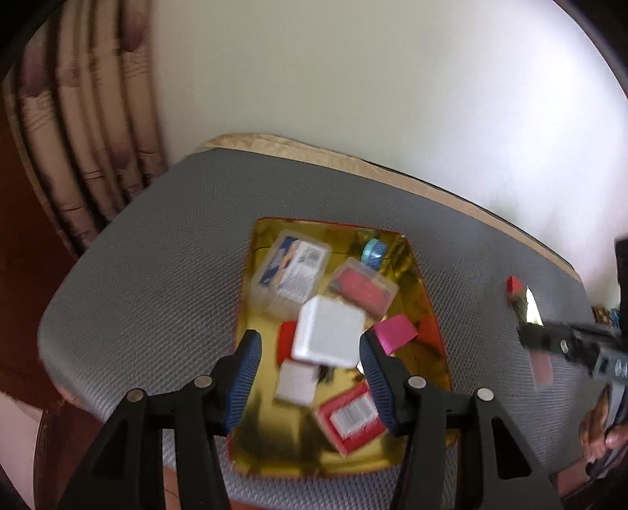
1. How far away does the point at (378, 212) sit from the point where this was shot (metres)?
Depth: 0.363 metres.
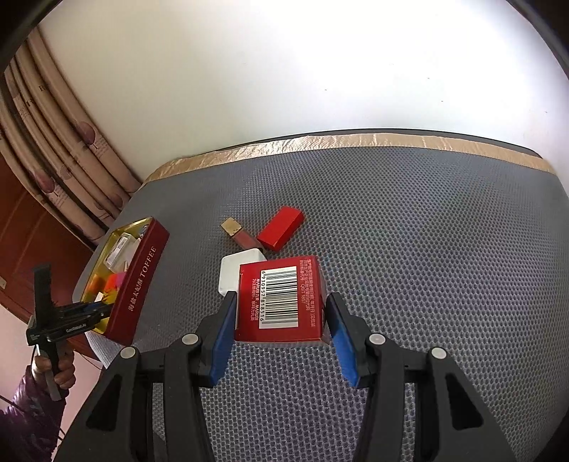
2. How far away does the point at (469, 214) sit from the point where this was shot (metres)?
Depth: 0.190 metres.
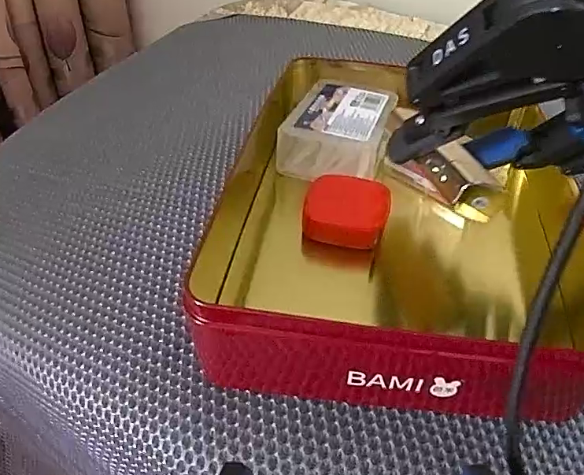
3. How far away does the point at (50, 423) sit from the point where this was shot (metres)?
Depth: 0.223 metres.
